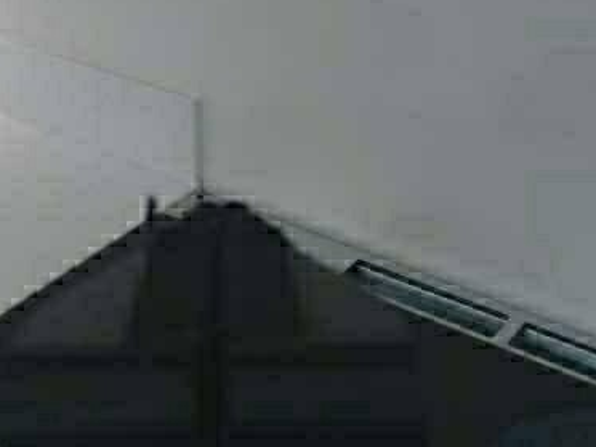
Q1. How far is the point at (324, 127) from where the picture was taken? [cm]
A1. Around 93.8 centimeters.

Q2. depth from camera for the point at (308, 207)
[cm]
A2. It's about 99.2 centimeters away.

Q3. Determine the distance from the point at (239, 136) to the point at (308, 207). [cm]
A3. roughly 9.7 centimeters

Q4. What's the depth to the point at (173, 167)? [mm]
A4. Approximately 1074 millimeters.

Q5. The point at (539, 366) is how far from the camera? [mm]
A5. 837 millimeters or so.

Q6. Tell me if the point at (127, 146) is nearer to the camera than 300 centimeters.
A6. Yes.

